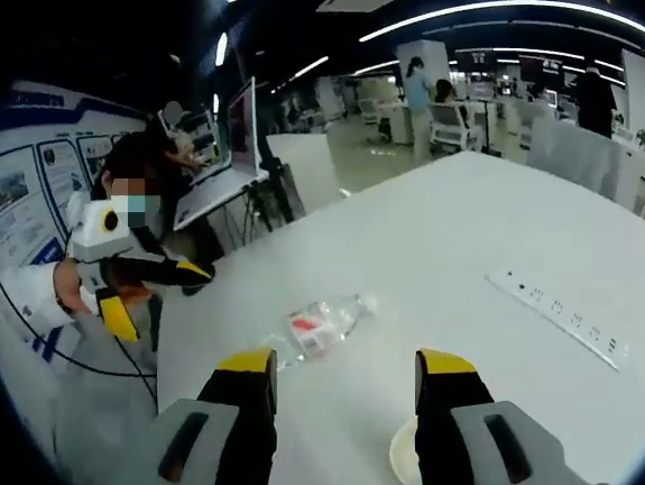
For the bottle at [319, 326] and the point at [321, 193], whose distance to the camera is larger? point at [321, 193]
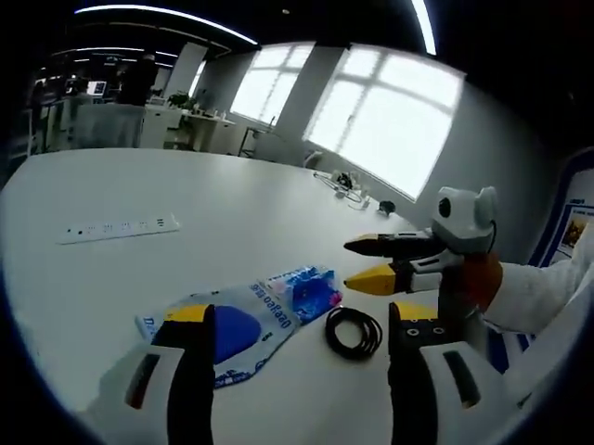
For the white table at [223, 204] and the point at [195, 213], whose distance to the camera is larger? white table at [223, 204]
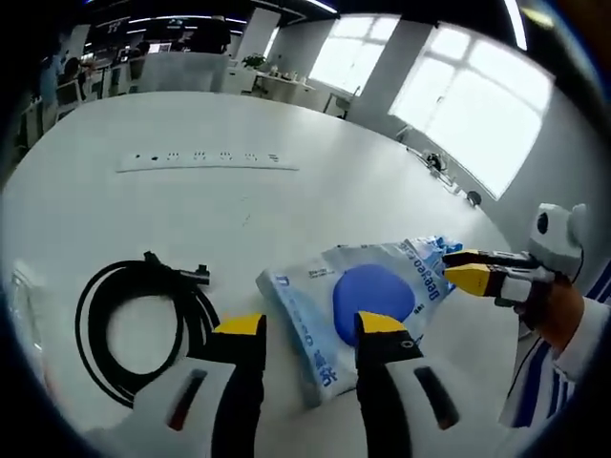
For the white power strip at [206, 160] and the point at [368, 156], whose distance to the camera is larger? point at [368, 156]
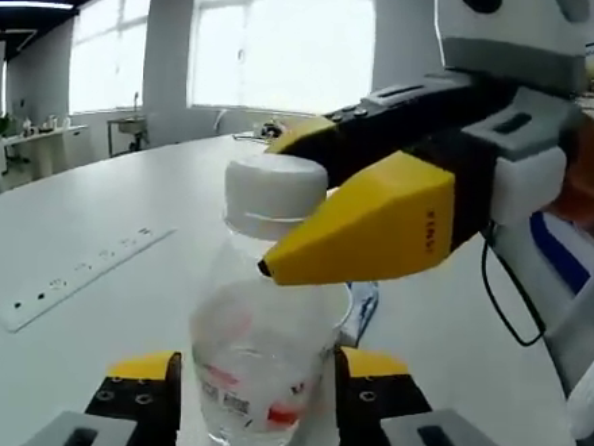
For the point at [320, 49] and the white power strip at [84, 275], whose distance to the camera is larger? point at [320, 49]
